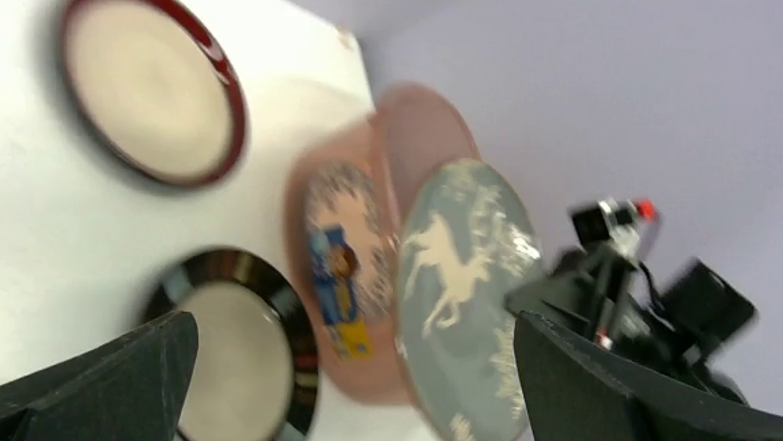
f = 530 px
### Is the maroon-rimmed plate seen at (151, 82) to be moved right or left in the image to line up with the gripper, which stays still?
right

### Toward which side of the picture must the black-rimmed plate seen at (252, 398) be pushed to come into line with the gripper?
right

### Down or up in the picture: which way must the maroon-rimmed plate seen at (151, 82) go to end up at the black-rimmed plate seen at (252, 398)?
down

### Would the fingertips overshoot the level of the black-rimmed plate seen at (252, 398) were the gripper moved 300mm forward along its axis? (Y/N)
Y.

